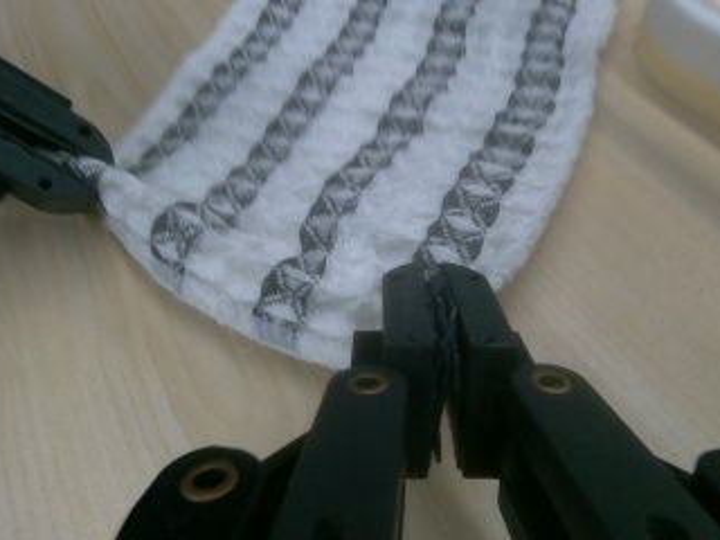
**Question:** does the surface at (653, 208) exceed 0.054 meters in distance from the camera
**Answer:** Yes

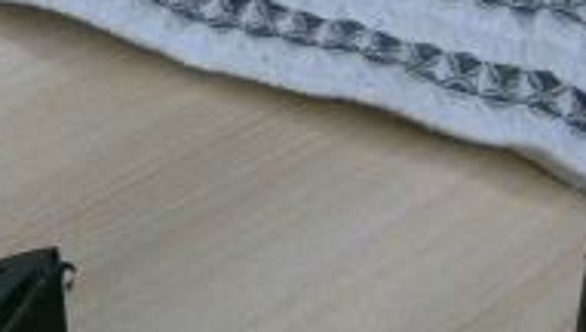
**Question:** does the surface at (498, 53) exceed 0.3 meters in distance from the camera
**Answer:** No

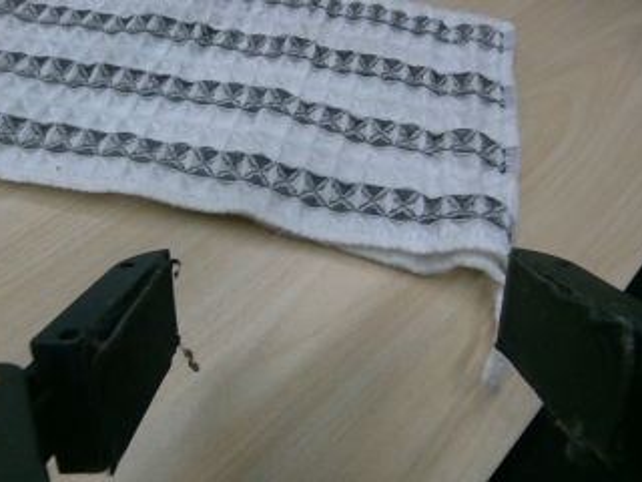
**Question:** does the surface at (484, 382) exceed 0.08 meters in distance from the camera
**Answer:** Yes

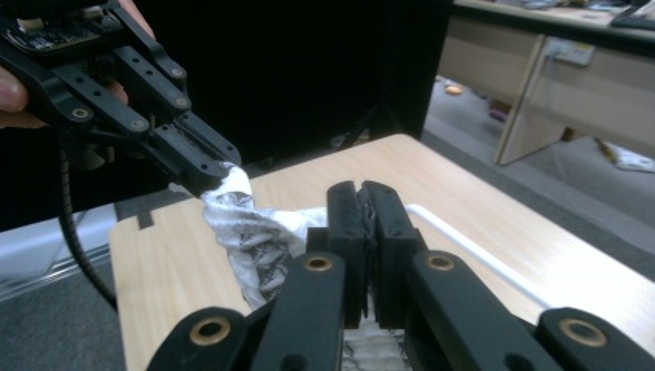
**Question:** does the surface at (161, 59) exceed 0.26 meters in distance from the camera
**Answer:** No

